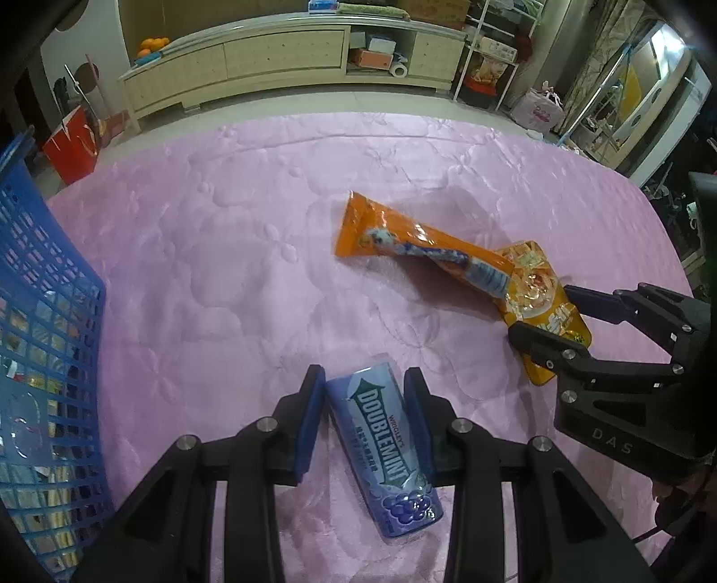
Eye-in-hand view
**Question:** What is the distance between the bed at (x=224, y=269) and the spot at pixel (x=461, y=84), measured point to point?
**Answer:** I get 1.549 metres.

**Question:** Estimate the distance from the camera to the bed at (x=224, y=269).
**Answer:** I'd estimate 0.152 metres.

**Question:** How much distance separates the camera from the spot at pixel (x=203, y=101)?
**Answer:** 0.878 metres or so.

**Question:** How far is it from the spot at pixel (x=298, y=147) over to the spot at pixel (x=343, y=98)?
**Answer:** That's roughly 1.077 metres.

**Question:** Which sits further from the lens, the spot at pixel (x=272, y=448) or the spot at pixel (x=377, y=537)?
**Answer:** The spot at pixel (x=377, y=537) is deeper.

**Question:** Check whether the distance from the camera to the spot at pixel (x=461, y=84) is below 2.3 metres. Yes or no?
**Answer:** yes

**Question:** distance from camera to the spot at pixel (x=252, y=170)?
**Answer:** The camera is 0.183 metres from the spot at pixel (x=252, y=170).

